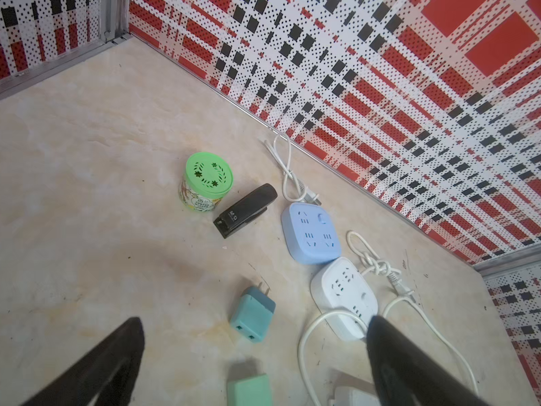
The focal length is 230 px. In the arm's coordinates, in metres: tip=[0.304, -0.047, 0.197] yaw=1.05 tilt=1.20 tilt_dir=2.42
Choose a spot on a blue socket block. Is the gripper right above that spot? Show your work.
Blue socket block: at (253, 315)
Going straight down, the gripper lands at: (162, 372)
Gap right in the picture ~ 0.086 m
Gap up in the picture ~ 0.053 m
Picture right, in the arm's axes = (cos(yaw), sin(yaw)) = (cos(1.05), sin(1.05)) = (0.498, 0.867)
Picture up, in the arm's axes = (-sin(yaw), cos(yaw)) = (-0.867, 0.498)
Move = gap right * picture right + gap up * picture up = 0.086 * (0.498, 0.867) + 0.053 * (-0.867, 0.498) = (-0.003, 0.101) m
New position = tip + move = (0.304, -0.047) + (-0.003, 0.101) = (0.301, 0.054) m
Distance to move = sqrt((-0.003)**2 + 0.101**2) = 0.101 m
Lined up (within 0.02 m)? 0.101 >= 0.02, so no
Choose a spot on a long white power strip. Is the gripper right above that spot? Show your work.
Long white power strip: at (328, 298)
Going straight down, the gripper lands at: (162, 372)
Gap right in the picture ~ 0.207 m
Gap up in the picture ~ 0.088 m
Picture right, in the arm's axes = (cos(yaw), sin(yaw)) = (cos(1.05), sin(1.05)) = (0.498, 0.867)
Picture up, in the arm's axes = (-sin(yaw), cos(yaw)) = (-0.867, 0.498)
Move = gap right * picture right + gap up * picture up = 0.207 * (0.498, 0.867) + 0.088 * (-0.867, 0.498) = (0.027, 0.223) m
New position = tip + move = (0.304, -0.047) + (0.027, 0.223) = (0.331, 0.176) m
Distance to move = sqrt(0.027**2 + 0.223**2) = 0.225 m
Lined up (within 0.02 m)? 0.225 >= 0.02, so no
